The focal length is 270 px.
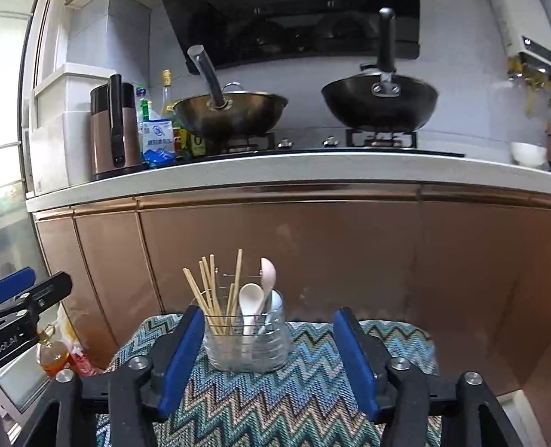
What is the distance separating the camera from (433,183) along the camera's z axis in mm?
401

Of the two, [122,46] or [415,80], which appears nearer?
[415,80]

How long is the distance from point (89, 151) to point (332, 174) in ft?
2.126

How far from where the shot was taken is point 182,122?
0.683 m

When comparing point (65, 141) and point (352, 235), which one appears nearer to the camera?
point (352, 235)

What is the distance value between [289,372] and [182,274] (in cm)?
31.1

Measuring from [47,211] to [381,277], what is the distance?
92.9cm

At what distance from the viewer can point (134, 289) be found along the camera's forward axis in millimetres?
596

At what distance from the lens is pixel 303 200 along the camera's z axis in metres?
0.453

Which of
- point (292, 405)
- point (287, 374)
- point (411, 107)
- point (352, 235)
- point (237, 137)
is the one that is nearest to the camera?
point (292, 405)

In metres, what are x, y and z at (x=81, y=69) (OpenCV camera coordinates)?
(-0.549, -0.461, 0.515)

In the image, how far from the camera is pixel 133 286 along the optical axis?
0.595 m

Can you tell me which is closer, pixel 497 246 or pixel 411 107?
pixel 497 246

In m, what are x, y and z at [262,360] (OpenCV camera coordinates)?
(-0.020, 0.219, 0.387)

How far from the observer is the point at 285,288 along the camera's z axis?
1.688 ft

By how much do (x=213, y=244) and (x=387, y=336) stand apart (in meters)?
0.381

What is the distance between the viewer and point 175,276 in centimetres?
55.7

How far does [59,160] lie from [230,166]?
0.525 metres

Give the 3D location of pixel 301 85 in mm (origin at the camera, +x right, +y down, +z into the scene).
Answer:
(101, -529, 915)

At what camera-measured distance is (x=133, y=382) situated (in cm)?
6.2

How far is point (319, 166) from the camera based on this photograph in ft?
1.398

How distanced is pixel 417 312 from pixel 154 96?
49.79 inches

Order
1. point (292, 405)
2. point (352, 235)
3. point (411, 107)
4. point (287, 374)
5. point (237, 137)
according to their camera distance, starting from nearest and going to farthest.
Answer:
point (292, 405), point (287, 374), point (352, 235), point (411, 107), point (237, 137)
